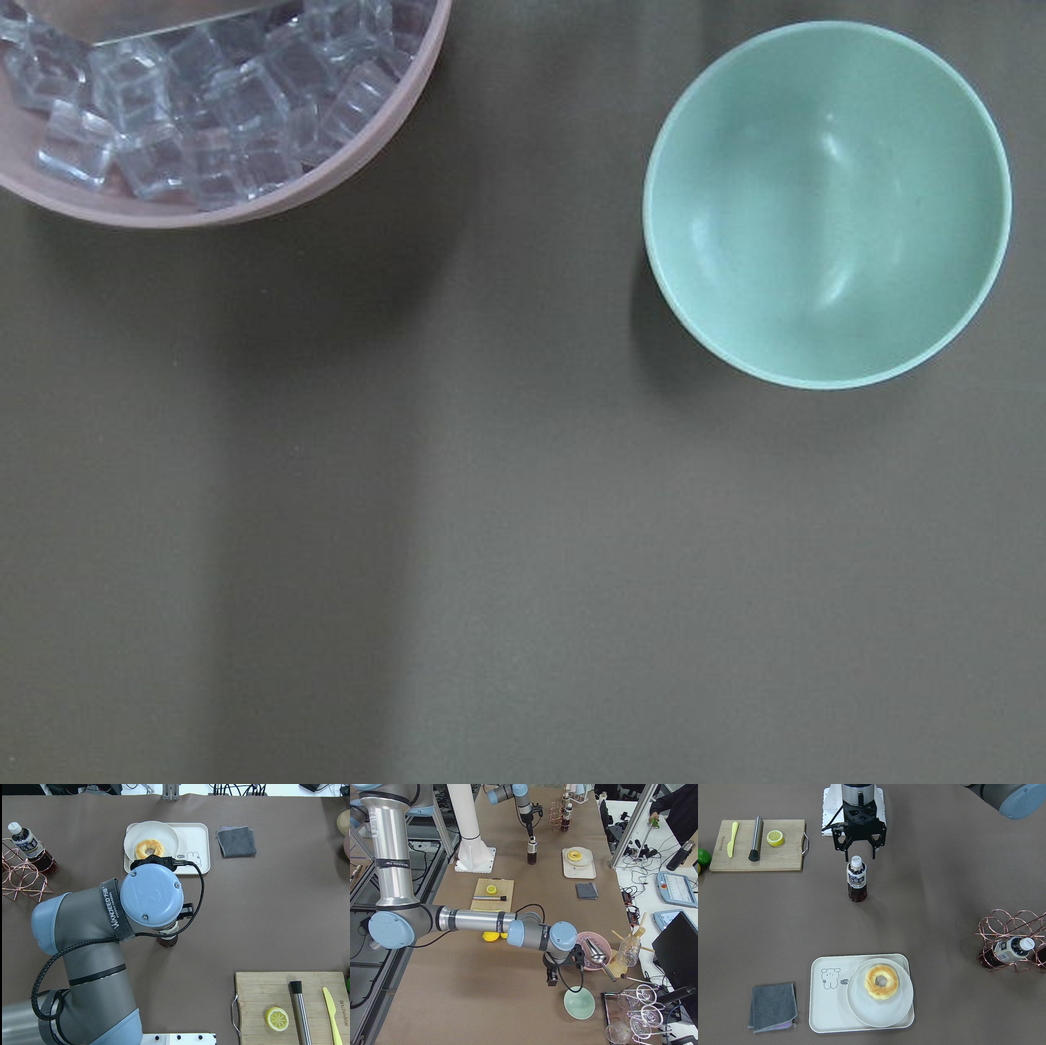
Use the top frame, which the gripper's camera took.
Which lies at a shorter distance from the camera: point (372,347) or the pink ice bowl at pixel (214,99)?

the pink ice bowl at pixel (214,99)

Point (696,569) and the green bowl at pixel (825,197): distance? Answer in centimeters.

17.4 cm

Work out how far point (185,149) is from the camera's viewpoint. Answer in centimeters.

28.7 cm

